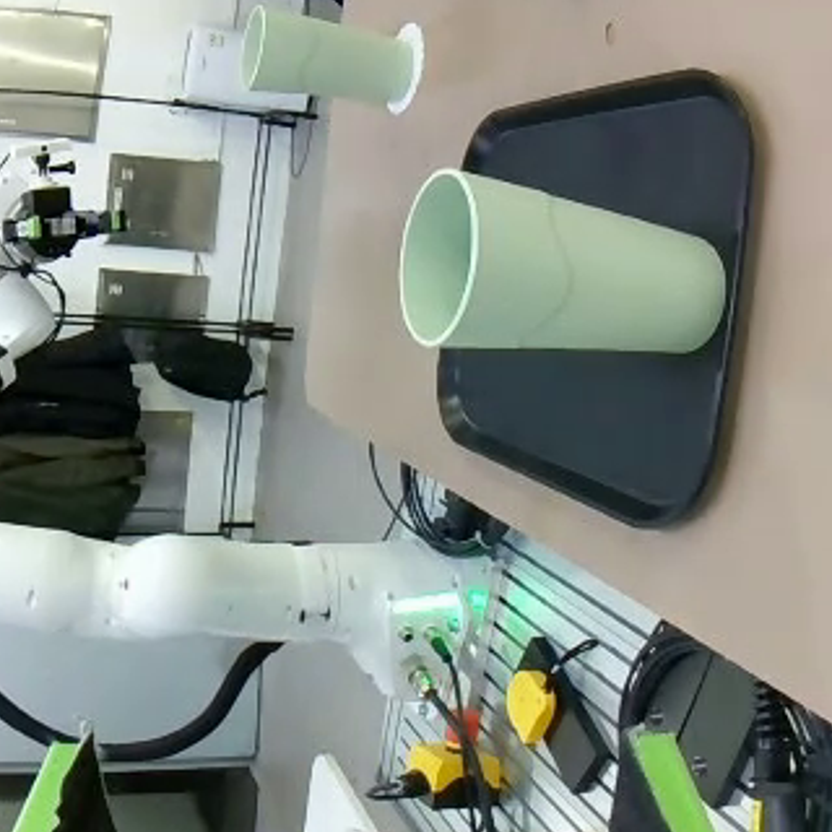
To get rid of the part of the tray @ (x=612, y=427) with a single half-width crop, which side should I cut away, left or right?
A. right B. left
A
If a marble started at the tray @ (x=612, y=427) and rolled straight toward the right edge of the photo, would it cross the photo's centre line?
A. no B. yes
A
